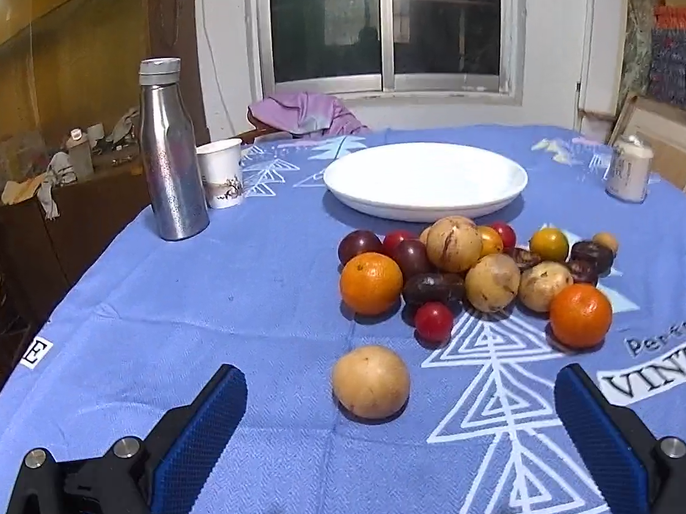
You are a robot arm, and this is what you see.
Prompt: If you sort the paper cup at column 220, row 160 and the tan round fruit at column 369, row 378 by negative x ascending, which is at index 0, the tan round fruit at column 369, row 378 or the paper cup?
Response: the tan round fruit

Prompt: Compared with the tan round fruit at column 369, row 378, does the paper cup need the focus ring turned more toward minimum focus?
Response: no

Prompt: If you extend the line from the paper cup through the tan round fruit at column 369, row 378 beyond the tan round fruit at column 369, row 378, does it keep heading left or right horizontally?
Response: right

Prompt: If this image loads line by line from the top down, which of the tan round fruit at column 369, row 378 or the paper cup appears on screen first?
Response: the paper cup

